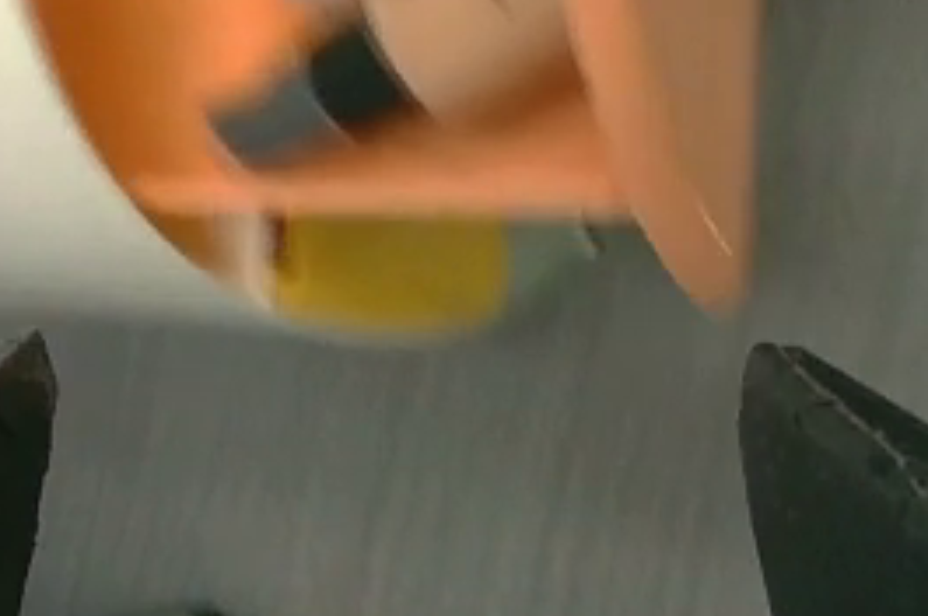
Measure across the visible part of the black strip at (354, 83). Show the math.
Actual size: about 1.7 cm
Endpoints: (326, 40), (378, 119)
Size in pixels = sqrt((378 - 326)^2 + (119 - 40)^2) = 95 px
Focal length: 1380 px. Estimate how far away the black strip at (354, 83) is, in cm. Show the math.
Depth = focal length * actual size / size in pixels = 1380 * 1.7 / 95 = 24.7 cm
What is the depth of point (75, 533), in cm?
55.0
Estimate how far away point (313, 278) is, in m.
0.299
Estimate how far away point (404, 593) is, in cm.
46.2
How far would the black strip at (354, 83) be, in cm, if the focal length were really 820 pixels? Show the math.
Depth = focal length * actual size / size in pixels = 820 * 1.7 / 95 = 14.7 cm
